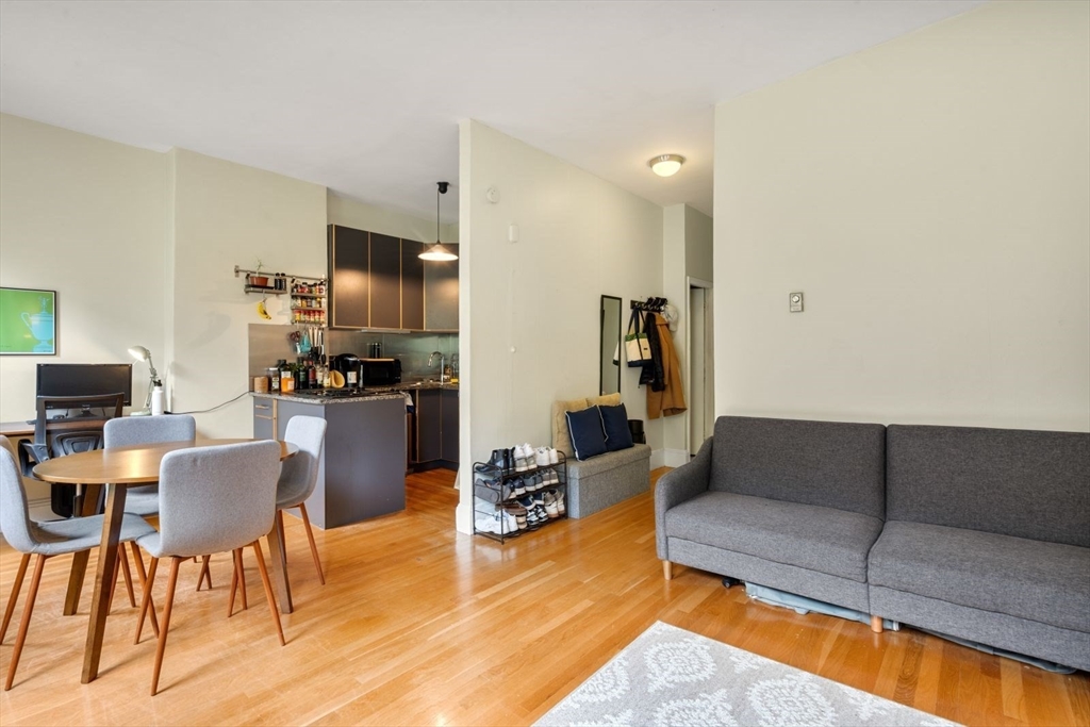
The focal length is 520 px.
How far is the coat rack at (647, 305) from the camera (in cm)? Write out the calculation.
Edge pixels: (631, 304), (667, 304)
Physical size ≈ 38.6 cm
Size in the image = 667 - 631 = 36 px
Distance from the camera = focal length · physical size / size in the image = 520 · 38.6 / 36 = 557.6 cm
